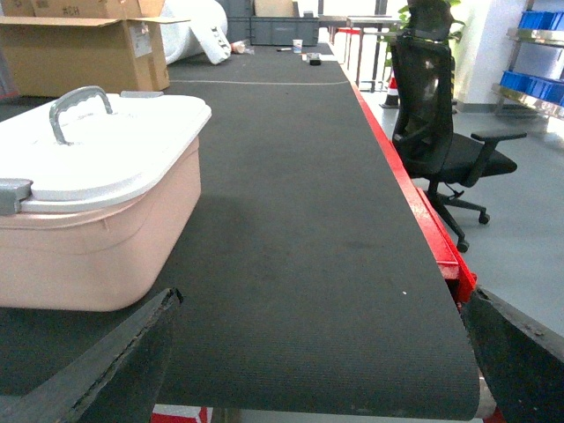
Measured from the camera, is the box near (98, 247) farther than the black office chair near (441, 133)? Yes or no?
no
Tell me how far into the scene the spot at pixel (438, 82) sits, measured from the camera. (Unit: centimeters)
143.8 centimeters
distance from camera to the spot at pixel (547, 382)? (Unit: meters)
0.071 meters
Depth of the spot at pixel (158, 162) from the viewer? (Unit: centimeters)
34.4 centimeters
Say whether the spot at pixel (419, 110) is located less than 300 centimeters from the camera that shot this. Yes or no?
yes
